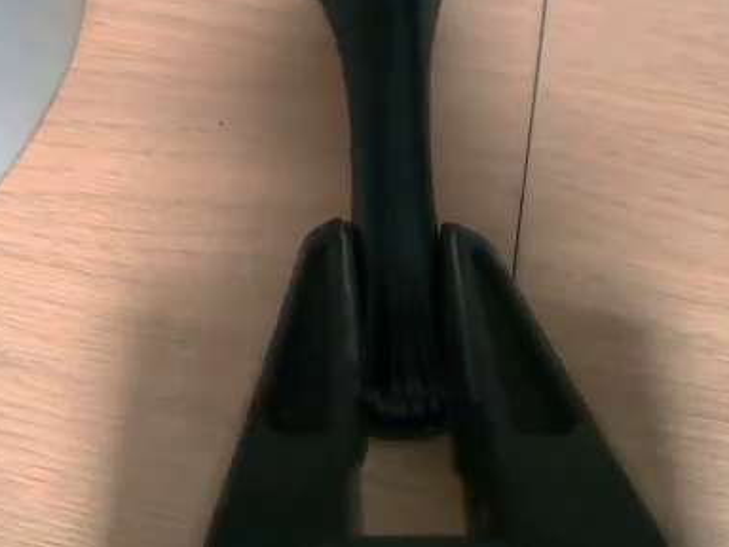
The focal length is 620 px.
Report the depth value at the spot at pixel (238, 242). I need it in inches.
About 5.6in.
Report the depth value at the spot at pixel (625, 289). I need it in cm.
Depth: 13.8cm.
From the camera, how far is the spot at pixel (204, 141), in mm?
I'd say 147mm.
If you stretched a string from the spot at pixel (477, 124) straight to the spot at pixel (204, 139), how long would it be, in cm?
approx 6.5cm
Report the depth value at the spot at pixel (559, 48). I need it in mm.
151mm or so.
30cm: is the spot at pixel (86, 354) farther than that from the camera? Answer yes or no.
No.
